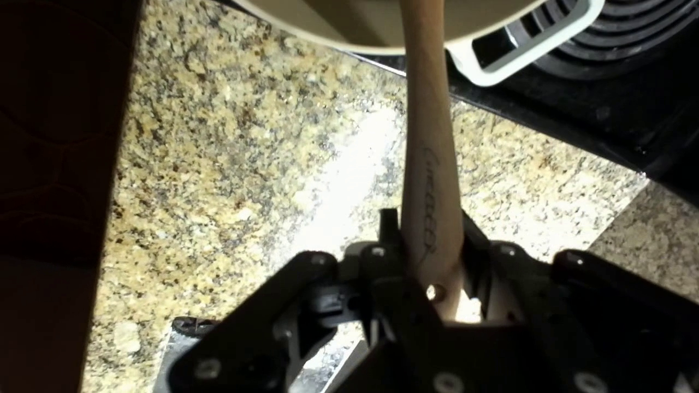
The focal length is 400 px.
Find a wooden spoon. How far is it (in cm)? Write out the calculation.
Location: (430, 210)
Endpoints: (406, 160), (455, 159)
Span in the image = √((455 − 406)² + (160 − 159)²) = 49 px
Physical span ≈ 1.8 cm
Distance from the camera = focal length × physical span ÷ span in the image = 400 × 1.8 ÷ 49 = 14.7 cm
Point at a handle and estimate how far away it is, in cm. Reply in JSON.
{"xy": [574, 21], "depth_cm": 22.2}
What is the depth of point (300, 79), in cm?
37.2
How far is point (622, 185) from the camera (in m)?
0.52
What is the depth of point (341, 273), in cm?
12.3
